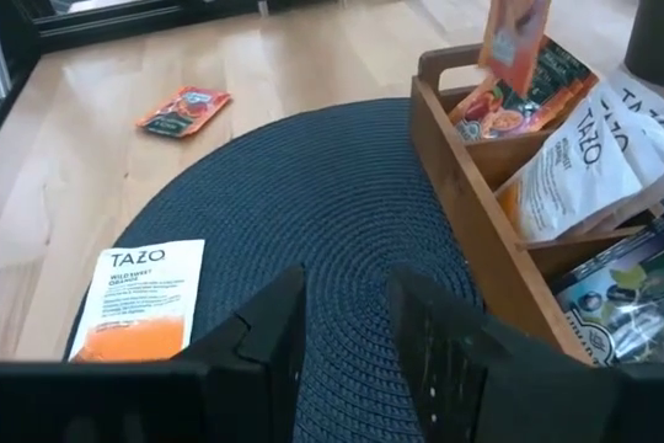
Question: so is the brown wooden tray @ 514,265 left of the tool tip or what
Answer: No

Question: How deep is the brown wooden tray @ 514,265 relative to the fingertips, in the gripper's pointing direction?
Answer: Roughly 2.5 inches

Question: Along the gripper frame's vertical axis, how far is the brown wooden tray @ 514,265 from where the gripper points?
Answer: Down: 1.0 inches

